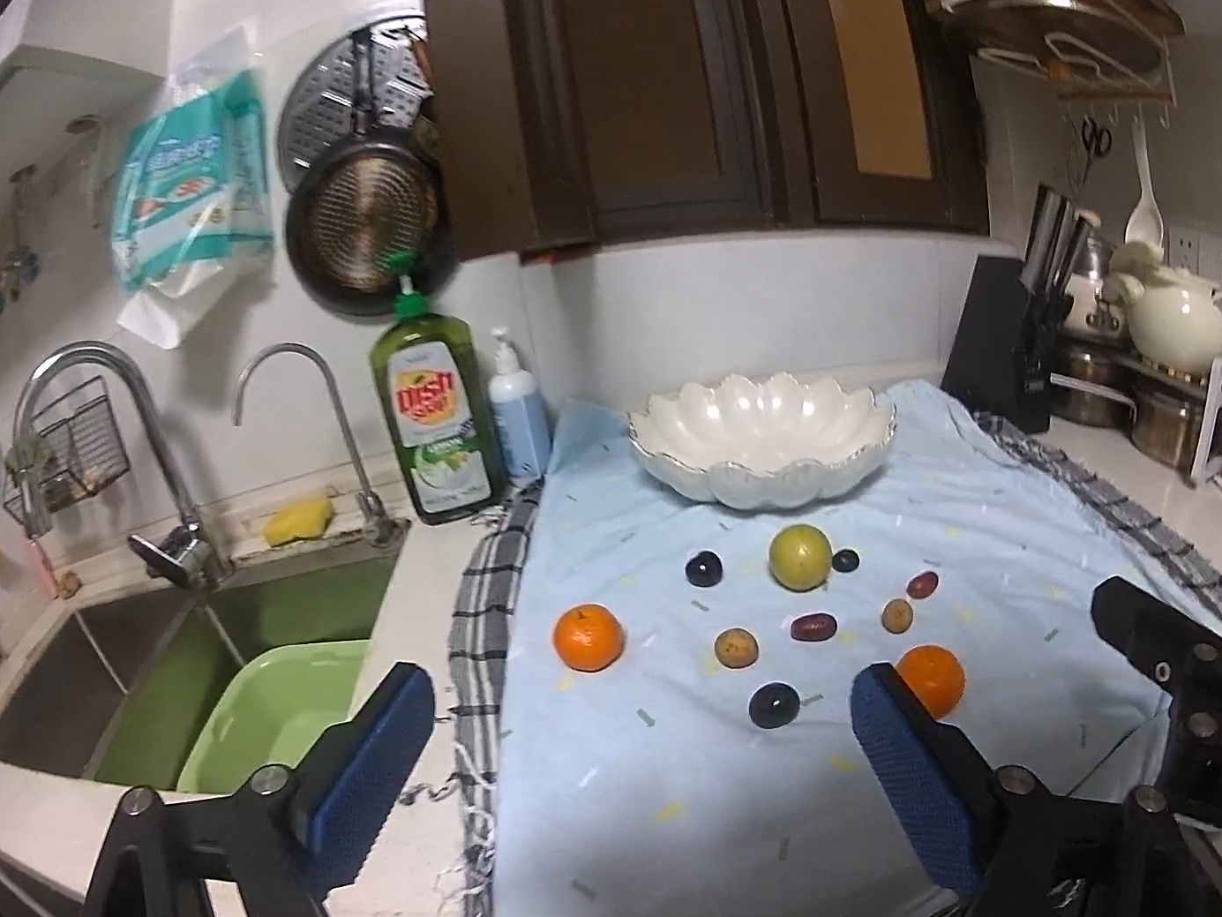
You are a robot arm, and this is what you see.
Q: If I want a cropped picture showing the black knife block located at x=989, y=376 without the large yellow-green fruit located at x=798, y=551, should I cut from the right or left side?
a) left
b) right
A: a)
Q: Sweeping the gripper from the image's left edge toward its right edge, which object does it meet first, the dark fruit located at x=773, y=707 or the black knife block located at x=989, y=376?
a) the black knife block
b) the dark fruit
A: b)
